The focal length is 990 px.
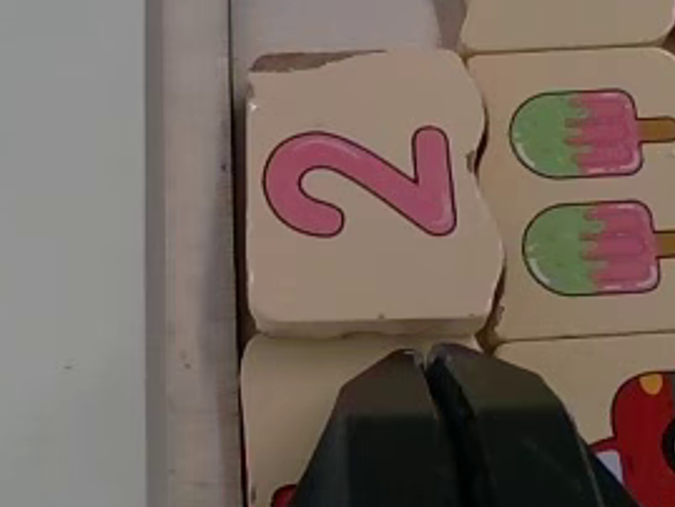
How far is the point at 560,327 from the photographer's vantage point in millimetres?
110

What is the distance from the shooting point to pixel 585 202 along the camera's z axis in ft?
0.376

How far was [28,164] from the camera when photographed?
0.388 ft

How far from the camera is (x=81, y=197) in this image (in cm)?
11.7

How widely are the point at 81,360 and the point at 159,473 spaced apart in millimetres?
16

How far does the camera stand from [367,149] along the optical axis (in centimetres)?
11.5

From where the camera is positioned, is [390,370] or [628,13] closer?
[390,370]

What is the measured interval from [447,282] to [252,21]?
0.136 feet

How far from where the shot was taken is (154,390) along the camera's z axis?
0.110 metres

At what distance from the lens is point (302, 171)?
11.4cm

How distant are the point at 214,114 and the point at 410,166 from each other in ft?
0.080

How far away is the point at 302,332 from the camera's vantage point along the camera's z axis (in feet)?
0.356

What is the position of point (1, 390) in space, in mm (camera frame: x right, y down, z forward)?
(-38, 15, 110)

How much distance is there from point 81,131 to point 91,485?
42 millimetres

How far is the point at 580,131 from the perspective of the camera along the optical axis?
117 mm

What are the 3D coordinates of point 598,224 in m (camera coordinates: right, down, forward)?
(0.030, -0.003, 0.114)

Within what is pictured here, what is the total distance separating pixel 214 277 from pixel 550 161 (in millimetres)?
41

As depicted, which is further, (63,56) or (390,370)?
(63,56)

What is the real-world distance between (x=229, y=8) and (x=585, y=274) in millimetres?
54

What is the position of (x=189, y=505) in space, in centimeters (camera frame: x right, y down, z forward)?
(-1.6, 2.7, 10.5)
